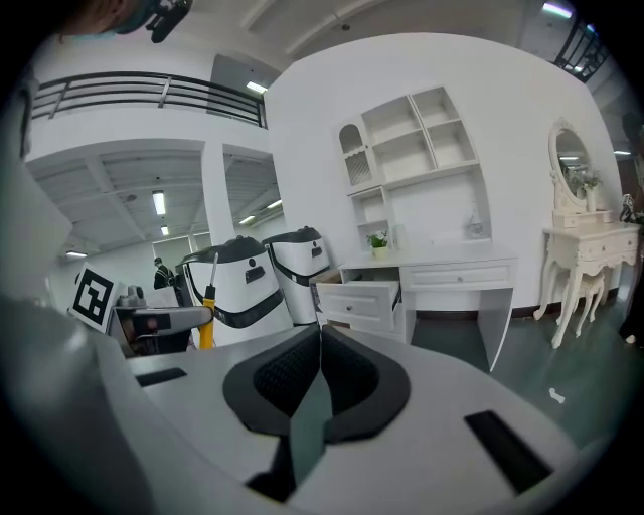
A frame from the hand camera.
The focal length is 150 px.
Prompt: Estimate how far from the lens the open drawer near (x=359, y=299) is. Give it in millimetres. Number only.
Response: 653

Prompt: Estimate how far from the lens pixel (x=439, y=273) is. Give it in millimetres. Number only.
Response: 640

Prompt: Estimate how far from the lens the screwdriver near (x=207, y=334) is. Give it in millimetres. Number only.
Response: 166

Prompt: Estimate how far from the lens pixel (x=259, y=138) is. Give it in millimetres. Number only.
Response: 1830

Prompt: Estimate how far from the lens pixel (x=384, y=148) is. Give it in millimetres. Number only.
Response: 1027

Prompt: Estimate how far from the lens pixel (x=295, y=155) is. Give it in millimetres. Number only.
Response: 1734

